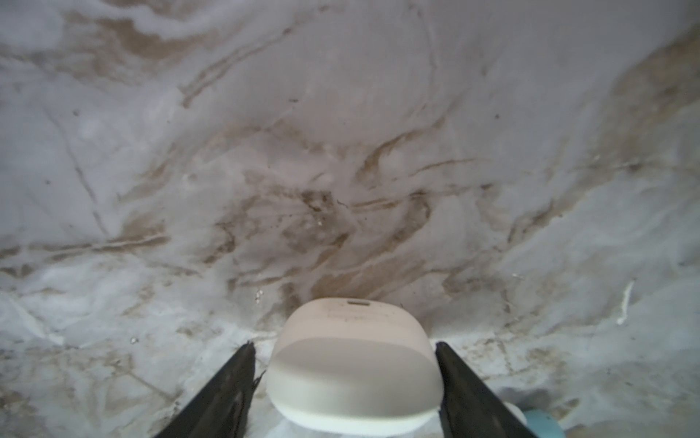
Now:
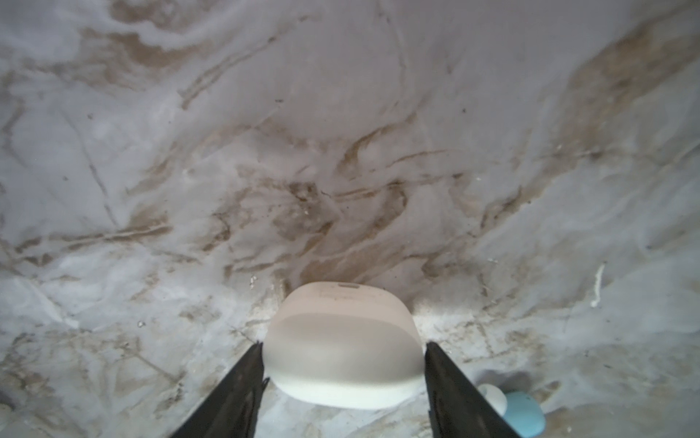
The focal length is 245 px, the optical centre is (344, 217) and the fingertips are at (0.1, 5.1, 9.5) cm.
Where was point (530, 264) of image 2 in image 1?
[556, 280]
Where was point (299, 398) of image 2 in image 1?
[305, 425]
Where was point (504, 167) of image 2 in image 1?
[537, 178]
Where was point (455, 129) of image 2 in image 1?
[486, 136]
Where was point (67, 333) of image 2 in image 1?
[51, 350]
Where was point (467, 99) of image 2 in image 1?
[501, 104]
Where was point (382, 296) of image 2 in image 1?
[395, 315]
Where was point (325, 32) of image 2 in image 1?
[347, 25]
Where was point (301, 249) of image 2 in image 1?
[313, 263]
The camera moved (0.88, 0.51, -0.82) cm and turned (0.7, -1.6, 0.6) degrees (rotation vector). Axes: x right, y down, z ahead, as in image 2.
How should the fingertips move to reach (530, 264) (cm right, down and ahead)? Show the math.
Match in image 1: (556, 280)
Lens distortion: small
With the camera's turn undone = (556, 280) rotated by (-0.7, 1.6, -0.6) degrees = (570, 283)
Parallax in x = 570 - 530 = 40 px
Pixels from centre = 570 - 344 = 226 px
Depth = (focal length * move right - pixels from centre * move ahead) / parallax = (245 * 0.88 - 226 * (-0.82)) / 40 = (215.6 - (-185.32)) / 40 = 400.92 / 40 = 10.0 cm
Right of the camera = (x - centre x) * depth / focal length = (530 - 344) * 10.0 / 245 = 7.6 cm
Down from the camera = (y - centre y) * depth / focal length = (264 - 217) * 10.0 / 245 = 1.9 cm
From the fingertips = (right, down, depth) - fingertips = (7.6, 1.9, 10.0) - (0.1, 5.1, 9.5) = (7.5, -3.2, 0.5) cm
If I closed now, would that point be between the fingertips? no
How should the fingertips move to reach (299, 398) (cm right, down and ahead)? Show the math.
Match in image 1: (305, 425)
Lens distortion: small
With the camera's turn undone = (305, 425) rotated by (-0.7, 1.6, -0.6) degrees = (314, 430)
Parallax in y = 430 - 398 = 32 px
Pixels from centre = 430 - 217 = 213 px
Depth = (focal length * move down - pixels from centre * move ahead) / parallax = (245 * 0.51 - 213 * (-0.82)) / 32 = (124.95 - (-174.66)) / 32 = 299.61 / 32 = 9.4 cm
Right of the camera: about -1.7 cm
Down from the camera: about 6.5 cm
From the fingertips = (right, down, depth) - fingertips = (-1.7, 6.5, 9.4) - (0.1, 5.1, 9.5) = (-1.8, 1.4, -0.1) cm
If I closed now, would that point be between the fingertips? maybe
